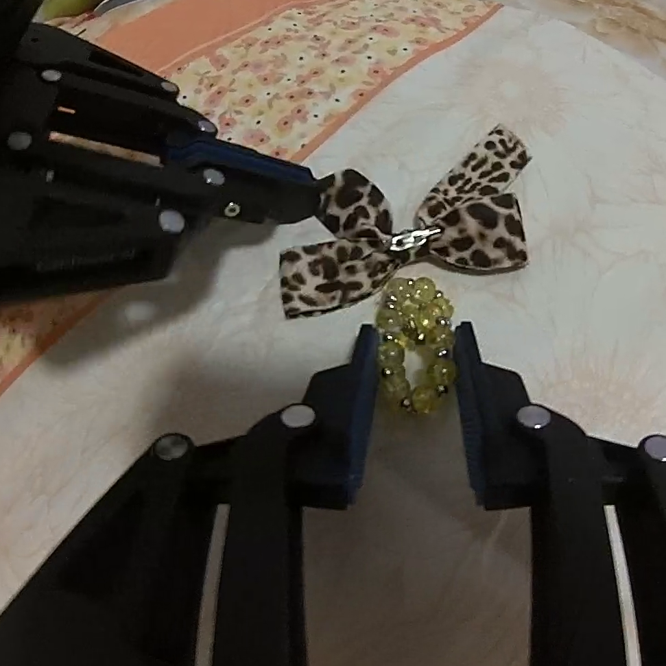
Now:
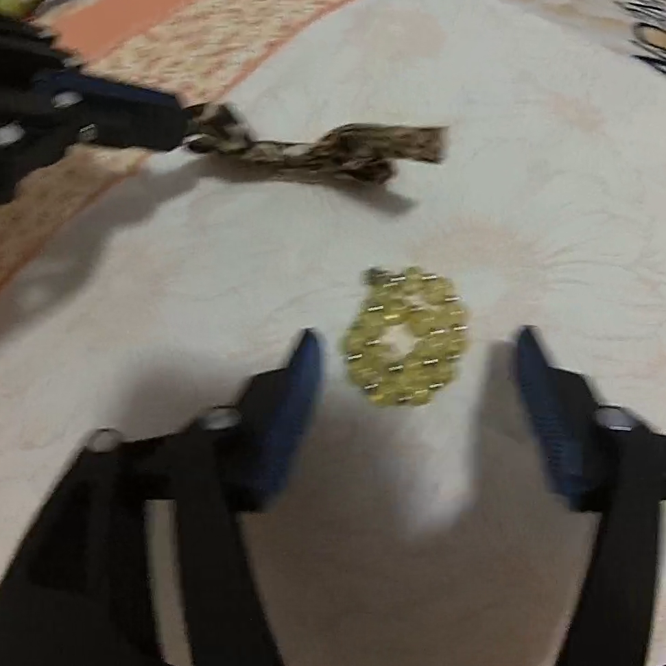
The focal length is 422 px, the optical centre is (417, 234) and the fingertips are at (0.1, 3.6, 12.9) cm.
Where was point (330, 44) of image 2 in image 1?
[431, 103]
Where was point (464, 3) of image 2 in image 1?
[583, 56]
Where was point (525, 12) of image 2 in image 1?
[648, 72]
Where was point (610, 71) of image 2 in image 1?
out of view
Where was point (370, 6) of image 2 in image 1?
[477, 52]
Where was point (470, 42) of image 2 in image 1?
[597, 112]
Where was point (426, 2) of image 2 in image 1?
[542, 52]
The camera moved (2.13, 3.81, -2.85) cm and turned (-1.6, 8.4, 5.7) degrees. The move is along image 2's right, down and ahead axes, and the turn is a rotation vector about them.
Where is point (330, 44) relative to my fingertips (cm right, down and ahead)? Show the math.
In image 1: (431, 103)
Lens distortion: too large to triangulate
Estimated depth ≈ 20.9 cm
Right of the camera ≈ -4.7 cm
Down from the camera ≈ -10.3 cm
Offset = (right, down, depth) - fingertips = (-4.7, -10.3, 20.9) - (0.1, 3.6, 12.9) = (-4.8, -13.9, 8.0) cm
Between the fingers? no
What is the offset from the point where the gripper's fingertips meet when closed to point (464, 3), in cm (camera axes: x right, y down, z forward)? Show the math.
In image 1: (583, 56)
Lens distortion: too large to triangulate
Estimated depth ≈ 23.7 cm
Right of the camera ≈ 2.9 cm
Down from the camera ≈ -14.6 cm
Offset = (right, down, depth) - fingertips = (2.9, -14.6, 23.7) - (0.1, 3.6, 12.9) = (2.8, -18.2, 10.8) cm
Between the fingers? no
